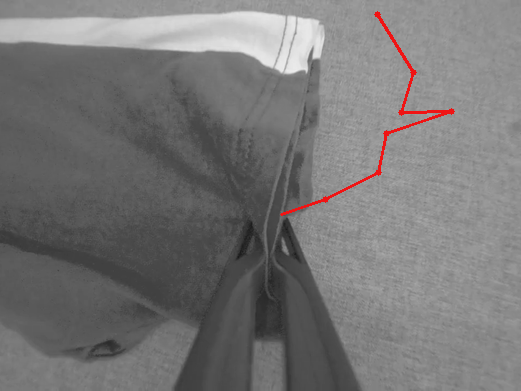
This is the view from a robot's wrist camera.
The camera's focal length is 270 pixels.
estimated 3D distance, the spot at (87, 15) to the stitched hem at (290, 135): 6 inches.
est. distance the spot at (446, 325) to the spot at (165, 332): 5 inches.
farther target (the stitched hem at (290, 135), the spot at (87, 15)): The spot at (87, 15).
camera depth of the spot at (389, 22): 6 inches.
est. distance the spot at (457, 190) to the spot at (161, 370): 6 inches.
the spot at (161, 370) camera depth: 5 inches.
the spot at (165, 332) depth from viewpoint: 5 inches.
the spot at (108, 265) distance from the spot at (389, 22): 8 inches.
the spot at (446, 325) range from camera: 4 inches.
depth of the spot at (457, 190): 5 inches.
